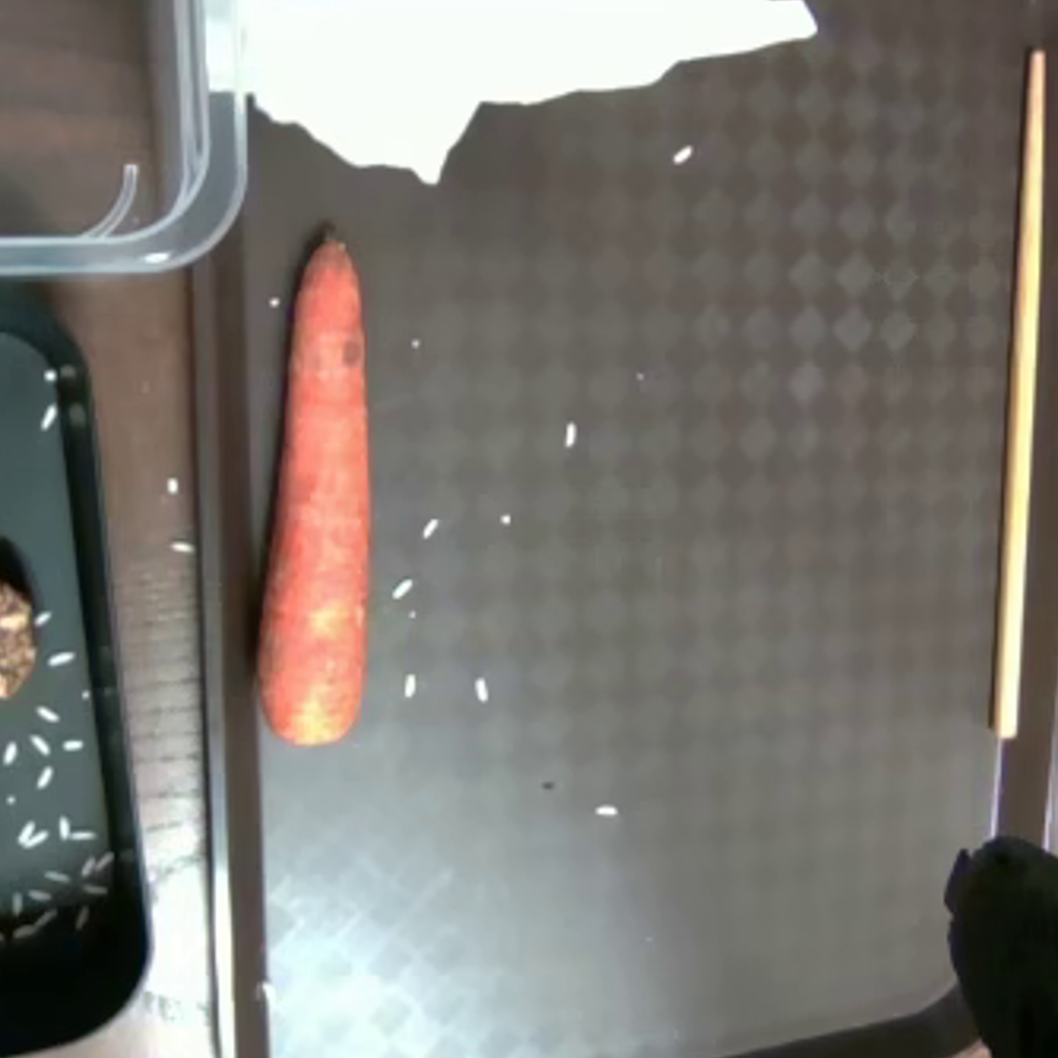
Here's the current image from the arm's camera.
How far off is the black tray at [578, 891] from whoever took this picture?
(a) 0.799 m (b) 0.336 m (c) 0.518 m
b

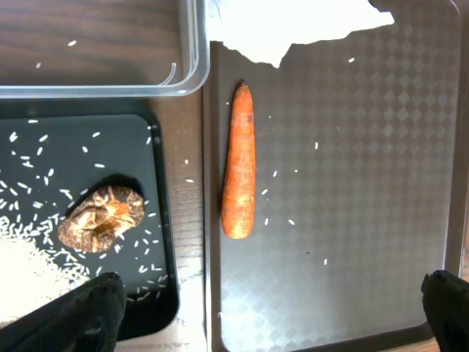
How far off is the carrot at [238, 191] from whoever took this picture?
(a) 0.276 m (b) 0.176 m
a

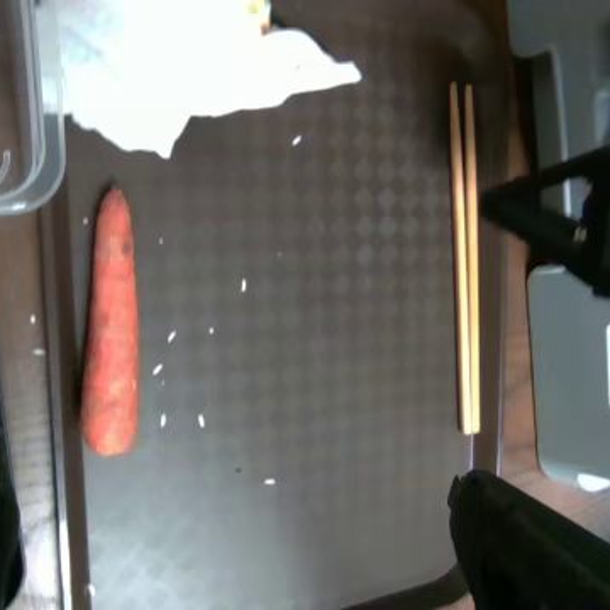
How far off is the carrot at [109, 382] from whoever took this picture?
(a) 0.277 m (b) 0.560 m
a

